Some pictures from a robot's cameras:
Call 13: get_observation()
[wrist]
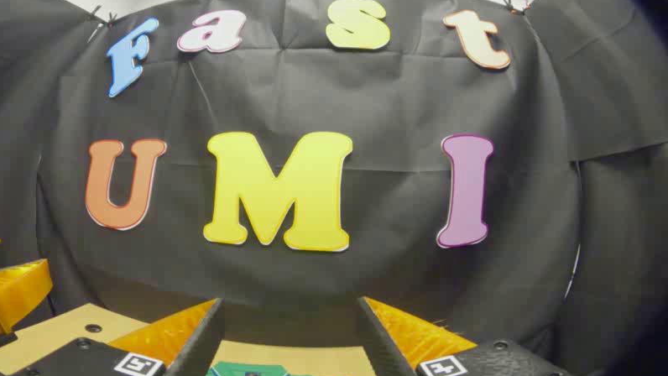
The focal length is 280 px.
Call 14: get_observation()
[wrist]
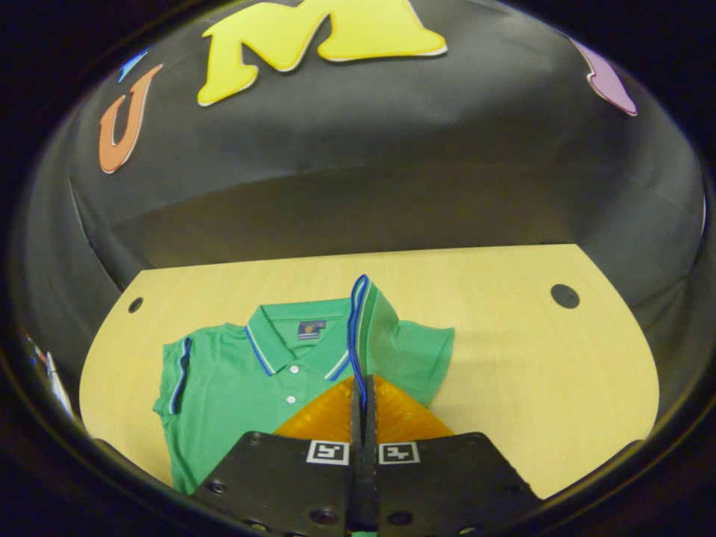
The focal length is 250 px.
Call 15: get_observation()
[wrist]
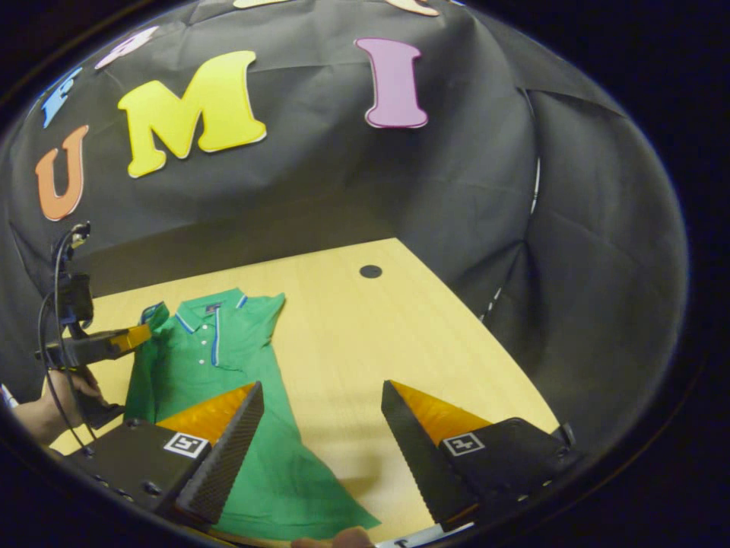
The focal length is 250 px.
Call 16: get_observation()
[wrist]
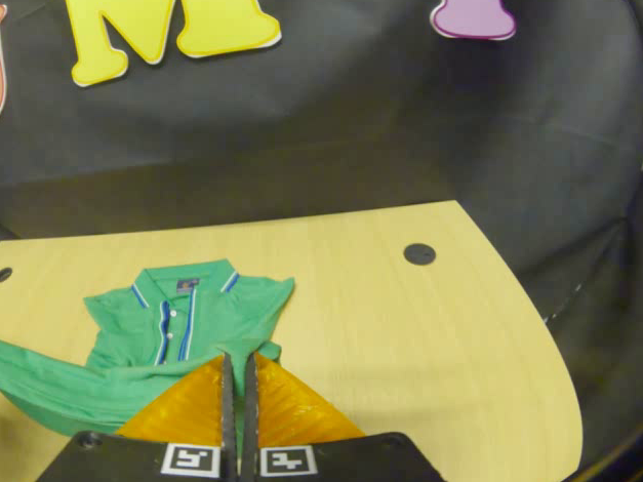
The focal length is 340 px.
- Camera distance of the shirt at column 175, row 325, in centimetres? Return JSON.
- {"answer_cm": 39.3}
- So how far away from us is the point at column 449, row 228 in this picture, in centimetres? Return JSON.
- {"answer_cm": 56.5}
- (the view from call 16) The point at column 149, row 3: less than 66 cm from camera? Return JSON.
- {"answer": true}
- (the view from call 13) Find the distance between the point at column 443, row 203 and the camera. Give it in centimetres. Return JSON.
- {"answer_cm": 60.8}
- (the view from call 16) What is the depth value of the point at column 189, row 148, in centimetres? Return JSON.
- {"answer_cm": 44.5}
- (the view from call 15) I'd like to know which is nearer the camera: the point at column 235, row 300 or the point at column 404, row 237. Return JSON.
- {"answer": "point at column 235, row 300"}
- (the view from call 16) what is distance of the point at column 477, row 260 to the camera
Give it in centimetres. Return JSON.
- {"answer_cm": 49.5}
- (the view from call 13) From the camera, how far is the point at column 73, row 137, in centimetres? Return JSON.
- {"answer_cm": 55.6}
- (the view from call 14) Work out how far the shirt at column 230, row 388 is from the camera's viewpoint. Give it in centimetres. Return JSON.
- {"answer_cm": 21.0}
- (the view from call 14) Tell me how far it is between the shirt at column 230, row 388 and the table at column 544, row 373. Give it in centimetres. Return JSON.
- {"answer_cm": 35.2}
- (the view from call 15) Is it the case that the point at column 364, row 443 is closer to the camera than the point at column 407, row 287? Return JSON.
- {"answer": true}
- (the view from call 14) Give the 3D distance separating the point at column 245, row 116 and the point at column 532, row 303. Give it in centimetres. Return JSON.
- {"answer_cm": 47.2}
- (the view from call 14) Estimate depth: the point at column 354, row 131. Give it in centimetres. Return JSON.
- {"answer_cm": 22.8}
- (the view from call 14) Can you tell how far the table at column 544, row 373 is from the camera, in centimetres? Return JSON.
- {"answer_cm": 17.7}
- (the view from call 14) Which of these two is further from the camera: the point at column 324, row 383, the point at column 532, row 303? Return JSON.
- {"answer": "point at column 532, row 303"}
